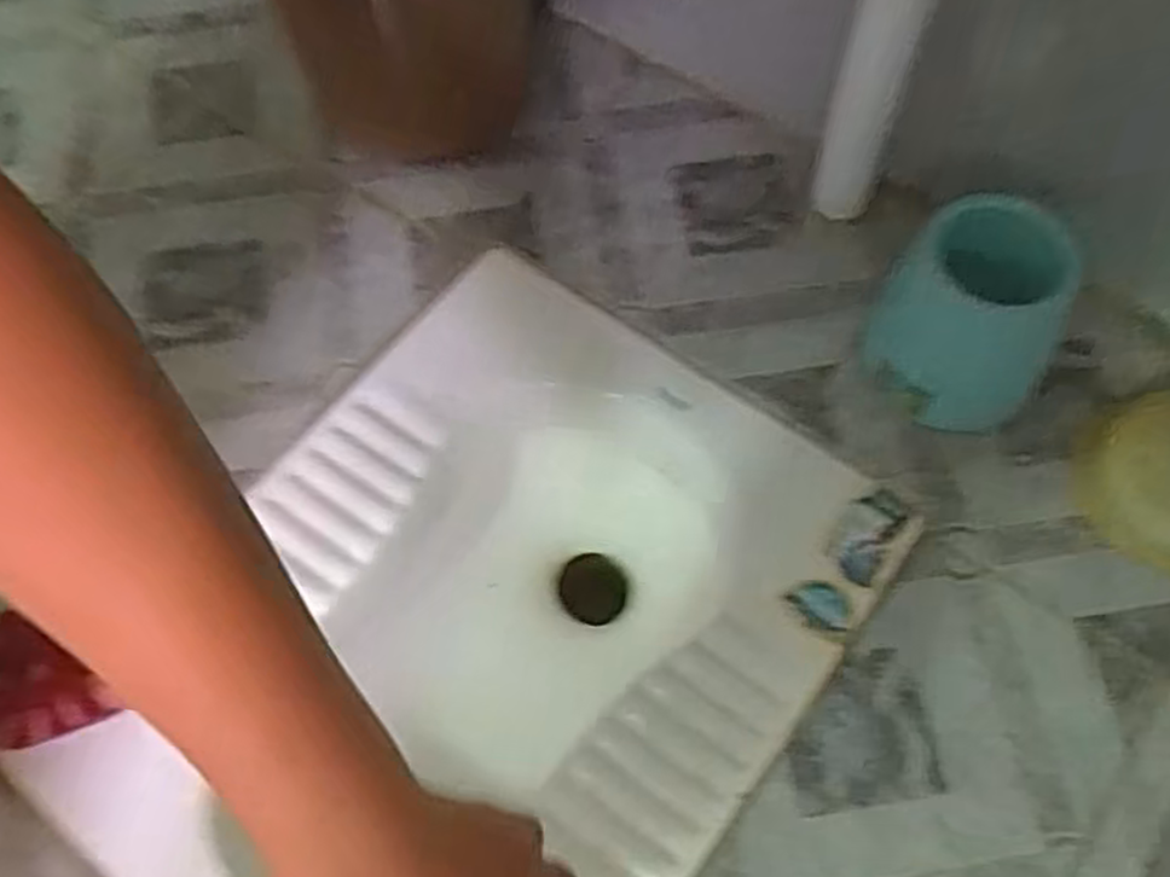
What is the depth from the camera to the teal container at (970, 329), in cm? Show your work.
Edge pixels: (1039, 205), (924, 424)
Actual size across the line of sight ≈ 17.3 cm
Apparent size = sqrt((1039 - 924)^2 + (424 - 205)^2) = 247 px
Focal length ≈ 940 px
Depth = focal length * actual size / apparent size = 940 * 17.3 / 247 = 65.8 cm
